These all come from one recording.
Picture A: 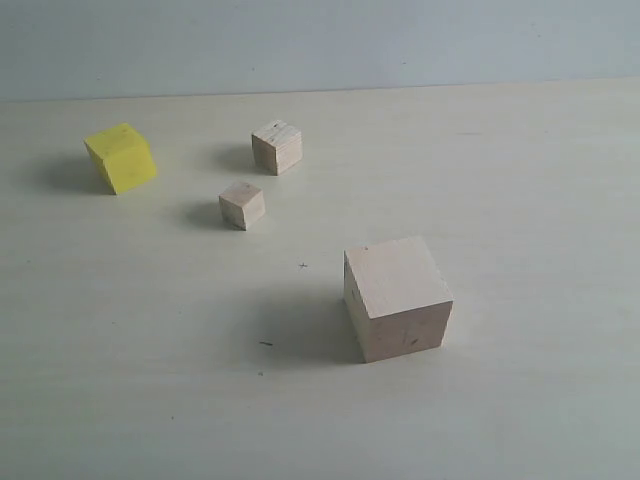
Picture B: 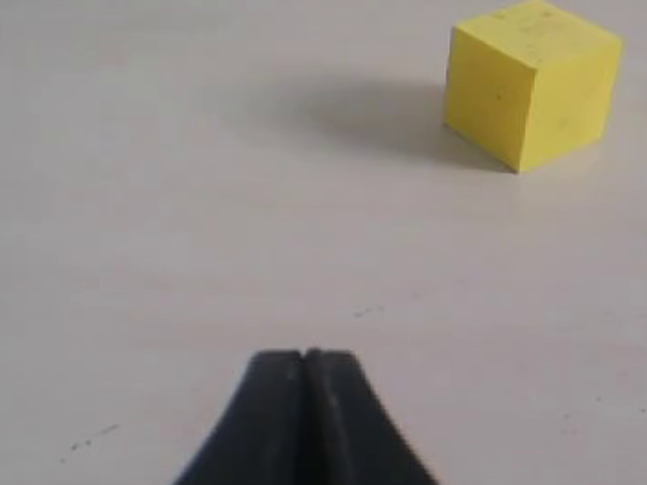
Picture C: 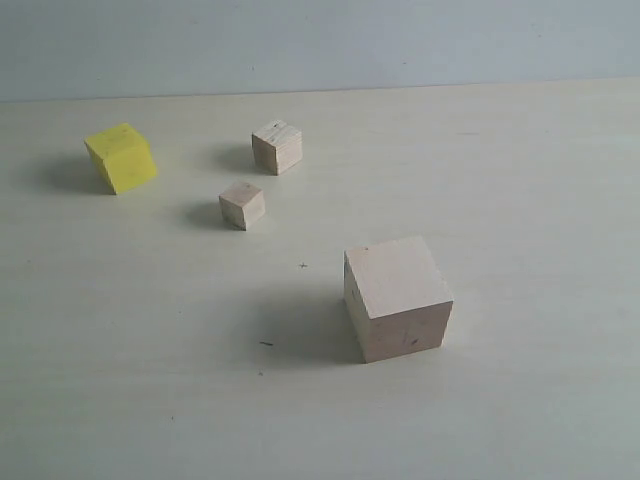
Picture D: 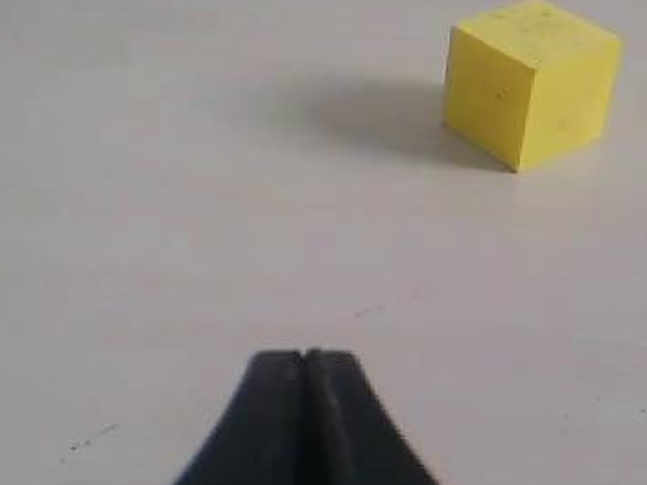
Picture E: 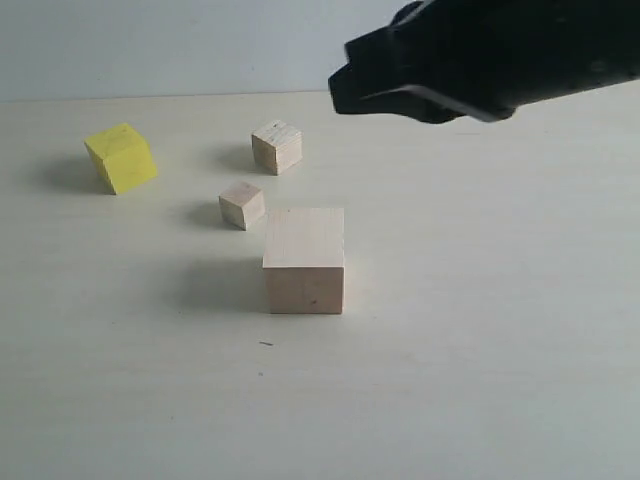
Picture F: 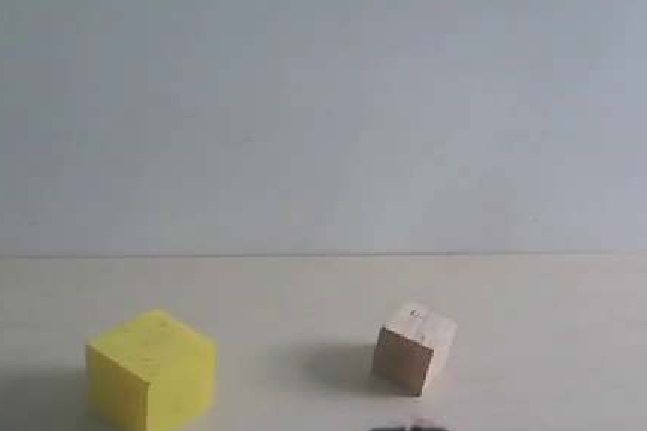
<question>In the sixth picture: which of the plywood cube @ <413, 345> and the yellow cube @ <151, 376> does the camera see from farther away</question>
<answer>the plywood cube</answer>
